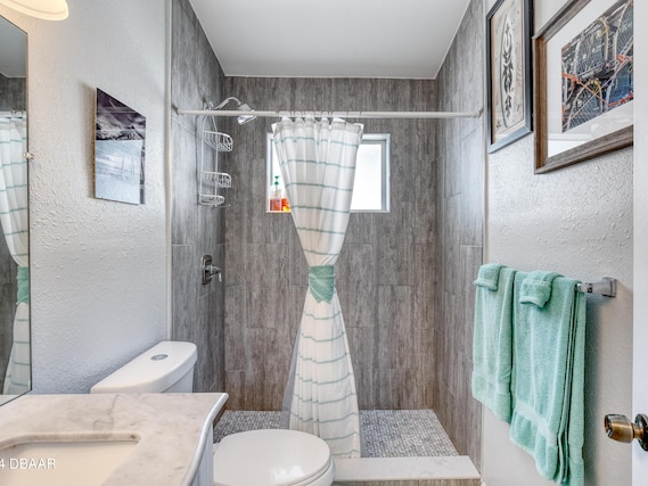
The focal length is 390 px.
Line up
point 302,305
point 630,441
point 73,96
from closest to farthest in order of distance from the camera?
point 630,441 < point 73,96 < point 302,305

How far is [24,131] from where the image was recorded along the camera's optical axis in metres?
0.98

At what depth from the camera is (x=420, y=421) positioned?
8.61 feet

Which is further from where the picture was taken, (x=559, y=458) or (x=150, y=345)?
(x=150, y=345)

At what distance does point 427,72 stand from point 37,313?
2.67 meters

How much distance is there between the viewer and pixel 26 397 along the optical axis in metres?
0.93

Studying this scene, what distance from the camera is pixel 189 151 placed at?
2.16 m

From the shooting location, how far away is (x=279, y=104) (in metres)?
2.80

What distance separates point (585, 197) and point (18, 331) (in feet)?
5.05

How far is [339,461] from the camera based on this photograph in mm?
1951

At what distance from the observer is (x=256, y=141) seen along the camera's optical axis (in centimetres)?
281

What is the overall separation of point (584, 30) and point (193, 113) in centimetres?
165

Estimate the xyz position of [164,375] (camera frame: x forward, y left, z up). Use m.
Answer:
(1.33, 0.55, -0.45)

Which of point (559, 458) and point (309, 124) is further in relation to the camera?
point (309, 124)

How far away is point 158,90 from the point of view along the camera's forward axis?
5.89 feet

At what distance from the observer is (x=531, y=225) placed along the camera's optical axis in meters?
1.40

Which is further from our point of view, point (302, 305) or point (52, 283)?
point (302, 305)

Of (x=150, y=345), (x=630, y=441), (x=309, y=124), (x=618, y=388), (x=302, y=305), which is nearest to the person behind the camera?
(x=630, y=441)

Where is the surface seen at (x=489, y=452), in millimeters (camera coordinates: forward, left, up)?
(1782, -765, -970)

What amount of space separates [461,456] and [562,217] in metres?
1.49

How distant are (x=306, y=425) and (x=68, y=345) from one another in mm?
1219

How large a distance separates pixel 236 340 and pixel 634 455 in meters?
2.47

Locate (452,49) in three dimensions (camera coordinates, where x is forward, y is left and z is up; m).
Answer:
(2.38, -0.80, 1.20)
